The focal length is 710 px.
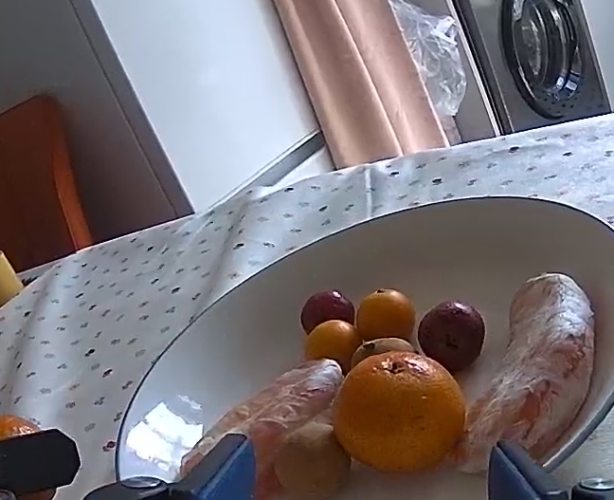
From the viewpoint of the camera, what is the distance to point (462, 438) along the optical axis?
224 millimetres

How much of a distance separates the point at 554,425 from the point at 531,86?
1728 mm

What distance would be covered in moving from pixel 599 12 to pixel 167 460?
2.238 m

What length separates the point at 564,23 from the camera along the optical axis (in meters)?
1.902

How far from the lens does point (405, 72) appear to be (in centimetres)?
135.7

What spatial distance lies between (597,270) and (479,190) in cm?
19.2

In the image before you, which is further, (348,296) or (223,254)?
(223,254)

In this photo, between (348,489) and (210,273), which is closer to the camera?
(348,489)

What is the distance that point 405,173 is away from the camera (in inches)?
19.75

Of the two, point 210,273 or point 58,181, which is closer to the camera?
point 210,273

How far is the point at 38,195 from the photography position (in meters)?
1.184

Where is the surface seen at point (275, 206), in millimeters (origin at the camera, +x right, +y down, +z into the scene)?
(-24, -32, 524)

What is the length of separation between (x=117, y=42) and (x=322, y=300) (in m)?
0.856

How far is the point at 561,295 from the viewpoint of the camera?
0.789ft

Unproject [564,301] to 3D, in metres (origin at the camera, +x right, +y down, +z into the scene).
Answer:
(0.090, 0.018, 0.236)

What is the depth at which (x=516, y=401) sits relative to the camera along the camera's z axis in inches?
8.25

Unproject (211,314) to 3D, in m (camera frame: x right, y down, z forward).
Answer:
(-0.046, 0.030, 0.335)

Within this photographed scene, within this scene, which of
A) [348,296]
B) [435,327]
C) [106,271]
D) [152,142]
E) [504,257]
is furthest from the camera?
[152,142]

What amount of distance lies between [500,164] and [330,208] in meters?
0.125

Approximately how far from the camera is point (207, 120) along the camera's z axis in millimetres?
1161

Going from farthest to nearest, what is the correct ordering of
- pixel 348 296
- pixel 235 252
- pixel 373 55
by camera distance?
1. pixel 373 55
2. pixel 235 252
3. pixel 348 296

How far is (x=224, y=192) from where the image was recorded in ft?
3.886

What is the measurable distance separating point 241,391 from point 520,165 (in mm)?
238
